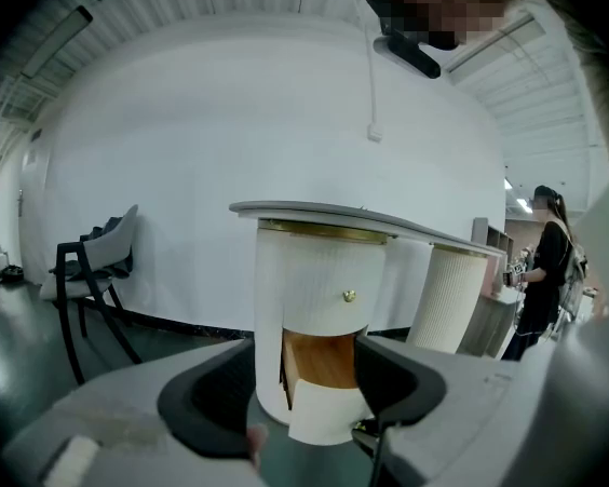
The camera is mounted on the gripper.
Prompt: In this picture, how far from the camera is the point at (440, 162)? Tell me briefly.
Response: Depth: 35.9 in.

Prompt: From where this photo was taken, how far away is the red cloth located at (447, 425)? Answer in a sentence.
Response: The camera can't see the red cloth from here.

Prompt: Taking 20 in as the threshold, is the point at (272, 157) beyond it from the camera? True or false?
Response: True.

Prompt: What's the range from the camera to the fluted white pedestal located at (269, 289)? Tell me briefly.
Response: Somewhere near 14.1 in.

